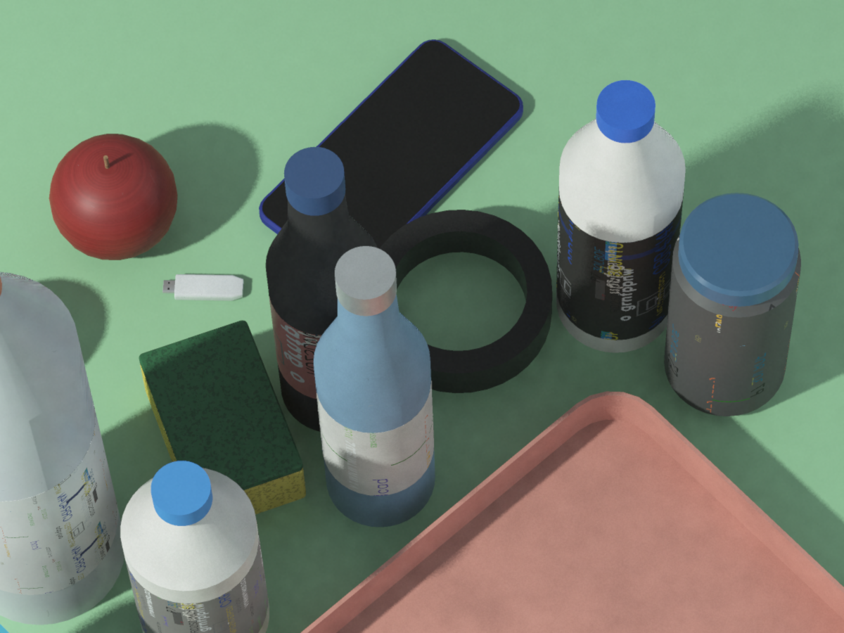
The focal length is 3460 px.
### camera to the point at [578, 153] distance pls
1.80 m

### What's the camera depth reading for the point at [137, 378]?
1.93 m

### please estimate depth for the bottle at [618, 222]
1.81 m

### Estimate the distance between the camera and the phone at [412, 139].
1.99 m

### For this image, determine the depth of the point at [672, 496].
1.89 m

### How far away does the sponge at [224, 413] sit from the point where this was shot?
1.87 m

